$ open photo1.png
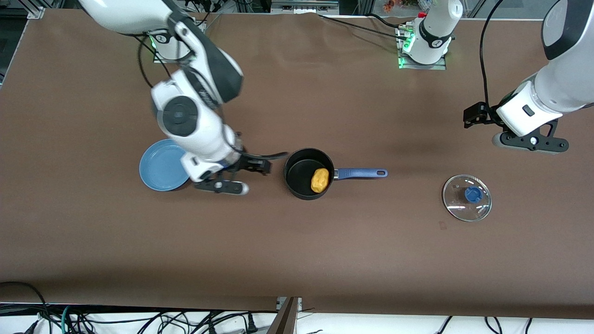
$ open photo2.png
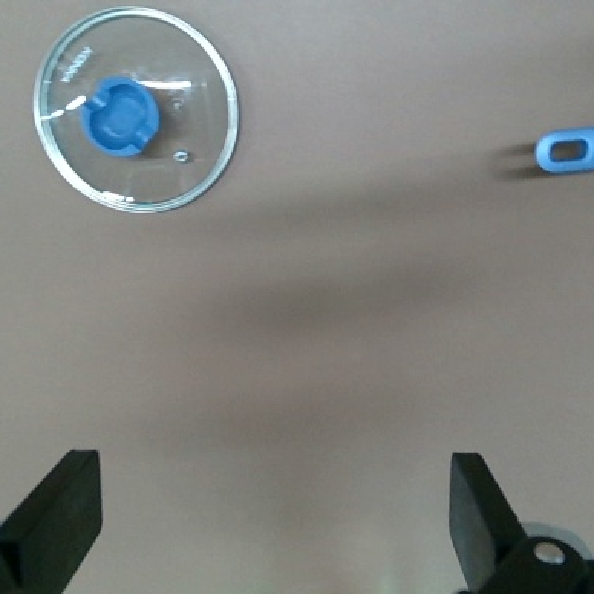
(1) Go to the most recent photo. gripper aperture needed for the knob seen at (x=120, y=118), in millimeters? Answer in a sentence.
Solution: The breadth of the knob seen at (x=120, y=118) is about 56 millimetres.
